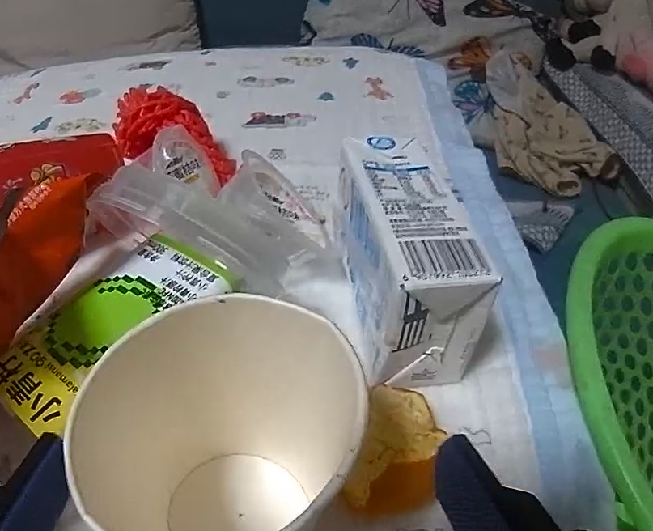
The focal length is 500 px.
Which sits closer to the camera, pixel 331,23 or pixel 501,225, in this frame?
Pixel 501,225
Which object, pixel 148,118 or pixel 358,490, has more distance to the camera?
Pixel 148,118
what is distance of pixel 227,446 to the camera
0.167 metres
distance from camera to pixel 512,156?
0.947 metres
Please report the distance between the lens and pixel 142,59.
0.518 metres
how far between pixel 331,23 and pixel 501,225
0.938 metres
